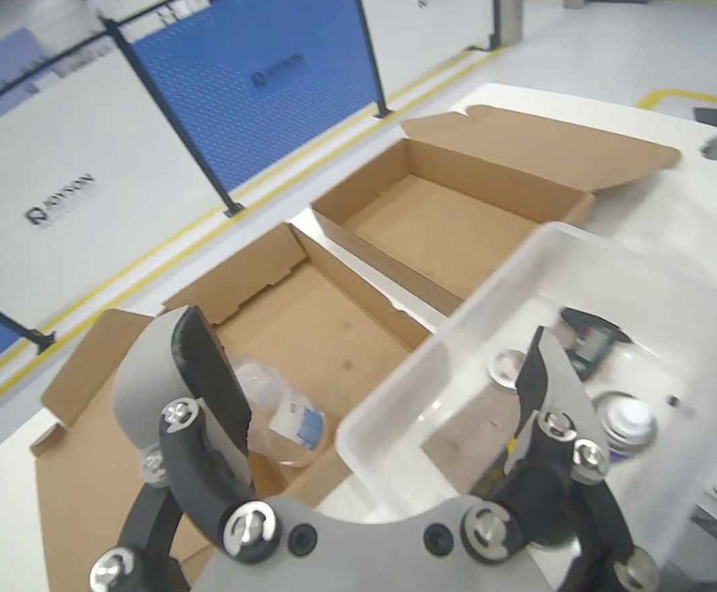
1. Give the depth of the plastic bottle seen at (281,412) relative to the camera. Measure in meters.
0.273 meters
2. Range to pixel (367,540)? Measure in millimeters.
57 millimeters
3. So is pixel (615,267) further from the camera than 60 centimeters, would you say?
no
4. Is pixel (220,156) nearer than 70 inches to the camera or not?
no
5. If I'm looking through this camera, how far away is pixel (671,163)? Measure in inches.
15.8 inches
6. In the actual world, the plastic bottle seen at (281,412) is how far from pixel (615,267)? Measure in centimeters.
32.6 centimeters
